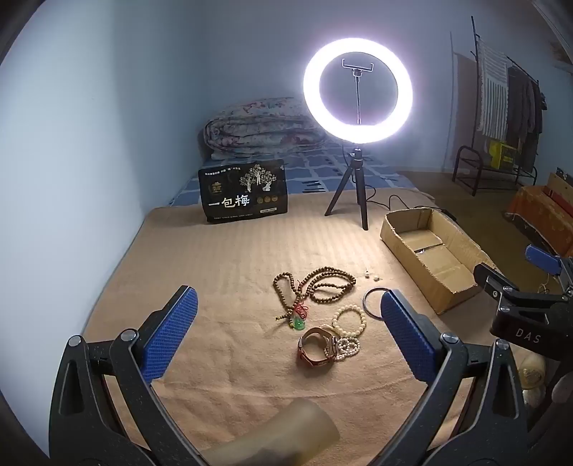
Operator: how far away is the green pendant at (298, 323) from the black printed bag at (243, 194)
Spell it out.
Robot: Thirty-eight centimetres.
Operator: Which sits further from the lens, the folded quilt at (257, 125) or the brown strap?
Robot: The folded quilt.
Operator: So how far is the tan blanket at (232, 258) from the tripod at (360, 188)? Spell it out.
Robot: Thirty-six centimetres.
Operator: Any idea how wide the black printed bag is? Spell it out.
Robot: Fifteen centimetres.
